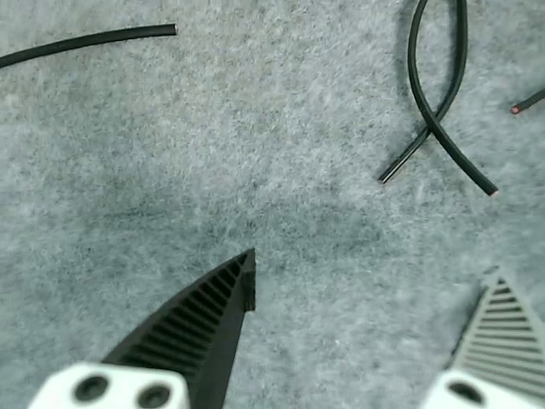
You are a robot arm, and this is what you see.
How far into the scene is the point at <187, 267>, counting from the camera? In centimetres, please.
17 centimetres
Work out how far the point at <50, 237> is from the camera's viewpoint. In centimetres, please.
19 centimetres
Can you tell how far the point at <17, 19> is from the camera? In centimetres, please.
22 centimetres
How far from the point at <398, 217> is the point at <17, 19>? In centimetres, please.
23 centimetres
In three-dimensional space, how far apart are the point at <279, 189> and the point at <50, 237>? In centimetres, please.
12 centimetres
